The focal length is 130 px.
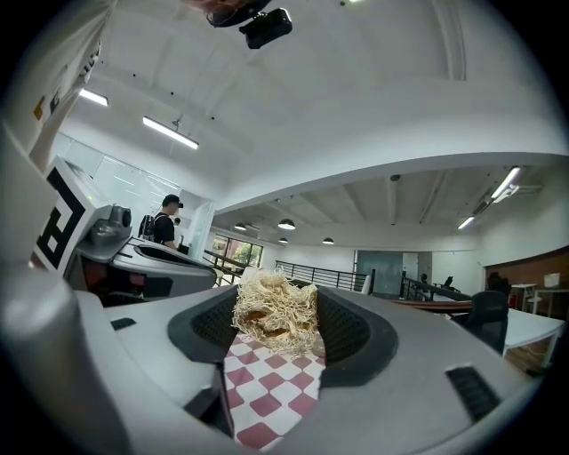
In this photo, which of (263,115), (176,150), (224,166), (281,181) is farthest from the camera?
(224,166)

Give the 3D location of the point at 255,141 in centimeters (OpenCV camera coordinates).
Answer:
(-64.4, -200.7, 299.6)

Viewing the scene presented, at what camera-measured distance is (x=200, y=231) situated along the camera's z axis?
349.2cm

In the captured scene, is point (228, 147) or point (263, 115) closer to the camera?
point (263, 115)

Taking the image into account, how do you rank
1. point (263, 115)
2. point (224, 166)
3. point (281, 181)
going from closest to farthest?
point (281, 181)
point (263, 115)
point (224, 166)

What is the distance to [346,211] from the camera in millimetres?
5372

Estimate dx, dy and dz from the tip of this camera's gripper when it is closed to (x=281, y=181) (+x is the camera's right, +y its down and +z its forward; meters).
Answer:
(0.001, -0.682, 1.886)

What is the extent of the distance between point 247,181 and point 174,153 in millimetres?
2201

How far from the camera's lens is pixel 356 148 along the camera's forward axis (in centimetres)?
127.7

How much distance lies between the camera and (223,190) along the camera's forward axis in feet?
12.223

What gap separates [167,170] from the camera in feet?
8.718

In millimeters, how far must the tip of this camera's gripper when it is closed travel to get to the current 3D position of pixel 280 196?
2095

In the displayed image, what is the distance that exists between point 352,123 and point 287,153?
1.117 metres

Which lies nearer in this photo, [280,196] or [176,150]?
[280,196]

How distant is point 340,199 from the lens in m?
4.650

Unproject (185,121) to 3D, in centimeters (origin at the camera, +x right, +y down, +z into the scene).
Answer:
(-224.8, -237.8, 228.1)

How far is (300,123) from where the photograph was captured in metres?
2.155

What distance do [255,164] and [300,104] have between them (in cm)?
153.0

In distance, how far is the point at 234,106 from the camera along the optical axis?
2.119 metres

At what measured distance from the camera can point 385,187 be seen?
347.2 centimetres

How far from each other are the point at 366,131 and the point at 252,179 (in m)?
2.170

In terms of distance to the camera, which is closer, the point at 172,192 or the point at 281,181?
the point at 281,181

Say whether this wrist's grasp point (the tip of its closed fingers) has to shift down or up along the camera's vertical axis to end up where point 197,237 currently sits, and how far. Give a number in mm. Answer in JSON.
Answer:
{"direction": "down", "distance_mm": 374}

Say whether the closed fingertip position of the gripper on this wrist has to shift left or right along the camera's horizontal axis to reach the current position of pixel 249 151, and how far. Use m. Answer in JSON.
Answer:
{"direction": "left", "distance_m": 0.818}

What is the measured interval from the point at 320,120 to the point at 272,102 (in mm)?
1018

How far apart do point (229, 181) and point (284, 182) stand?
2378 millimetres

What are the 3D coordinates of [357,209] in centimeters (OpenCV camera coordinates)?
(310.6, -56.2, 505.2)
